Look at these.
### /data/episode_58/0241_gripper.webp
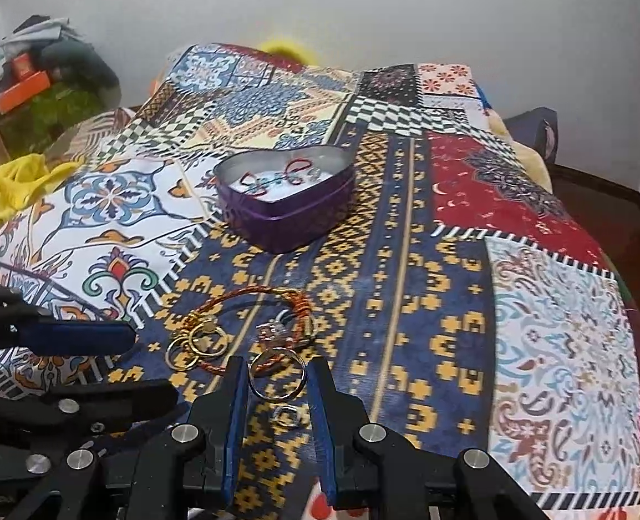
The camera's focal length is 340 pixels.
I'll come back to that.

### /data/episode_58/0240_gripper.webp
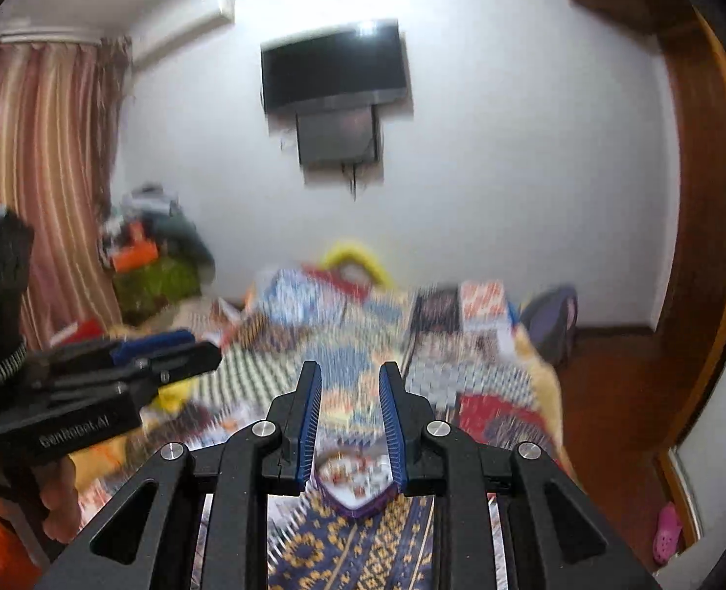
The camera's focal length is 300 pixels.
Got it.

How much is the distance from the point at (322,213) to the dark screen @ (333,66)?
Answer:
79.5 cm
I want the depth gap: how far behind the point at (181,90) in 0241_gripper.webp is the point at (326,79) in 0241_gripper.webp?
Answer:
15.3 cm
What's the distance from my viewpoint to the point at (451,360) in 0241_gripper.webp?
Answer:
14.3 cm
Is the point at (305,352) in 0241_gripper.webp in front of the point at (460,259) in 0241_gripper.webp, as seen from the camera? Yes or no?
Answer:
Yes
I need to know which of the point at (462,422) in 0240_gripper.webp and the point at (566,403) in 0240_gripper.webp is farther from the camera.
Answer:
The point at (566,403) in 0240_gripper.webp
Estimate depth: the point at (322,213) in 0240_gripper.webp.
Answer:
155.1 cm
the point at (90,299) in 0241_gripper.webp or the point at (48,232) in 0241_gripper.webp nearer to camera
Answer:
The point at (90,299) in 0241_gripper.webp
